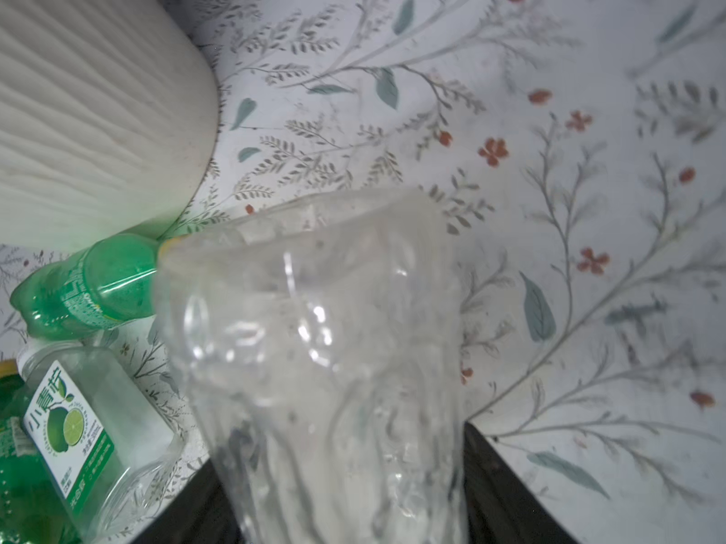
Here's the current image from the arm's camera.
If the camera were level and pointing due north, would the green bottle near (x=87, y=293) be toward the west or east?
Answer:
west
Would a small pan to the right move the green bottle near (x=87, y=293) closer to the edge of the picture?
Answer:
yes
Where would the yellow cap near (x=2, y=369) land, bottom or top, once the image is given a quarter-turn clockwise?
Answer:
top
